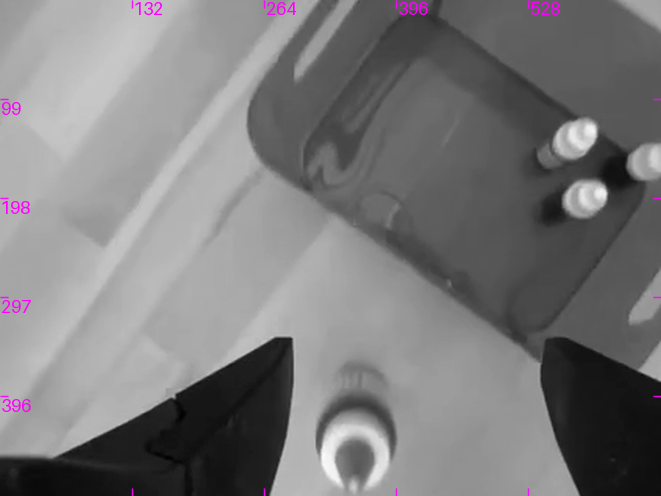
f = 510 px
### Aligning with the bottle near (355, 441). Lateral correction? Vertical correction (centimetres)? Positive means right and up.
[-1.1, -7.1]

